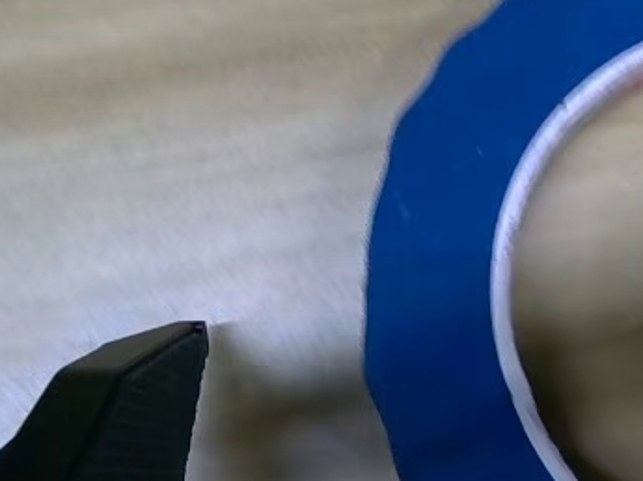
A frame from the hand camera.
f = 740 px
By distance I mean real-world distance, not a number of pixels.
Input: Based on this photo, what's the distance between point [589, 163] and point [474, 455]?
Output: Roughly 1.9 inches
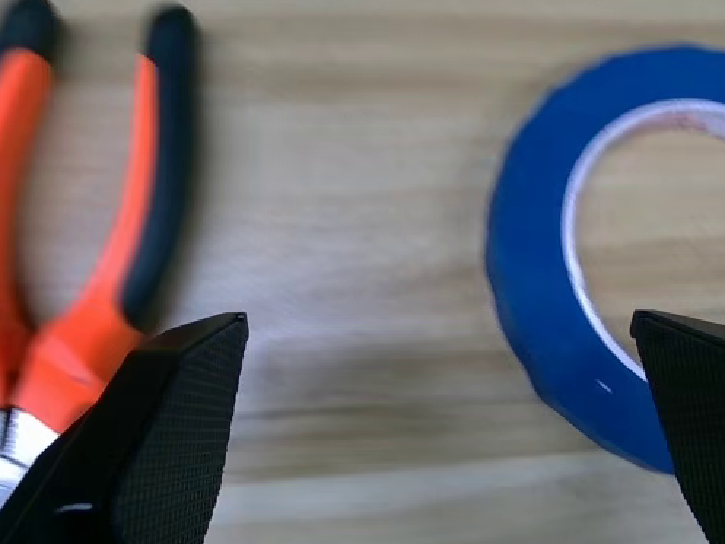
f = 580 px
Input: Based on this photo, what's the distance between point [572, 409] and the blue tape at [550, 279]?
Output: Roughly 1.3 inches
